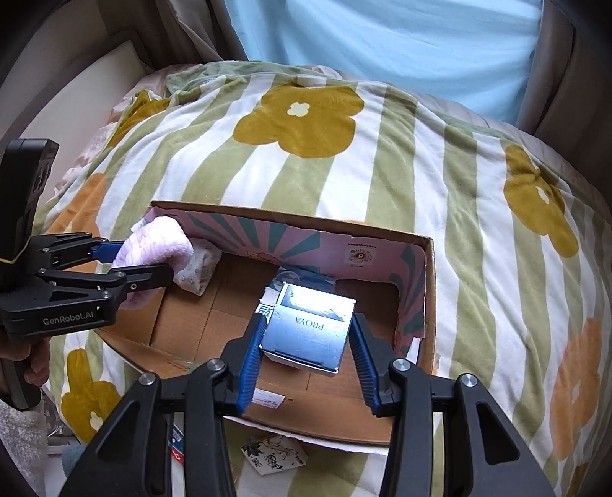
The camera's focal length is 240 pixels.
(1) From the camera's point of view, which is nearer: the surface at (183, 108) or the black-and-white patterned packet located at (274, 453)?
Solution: Should be the black-and-white patterned packet located at (274, 453).
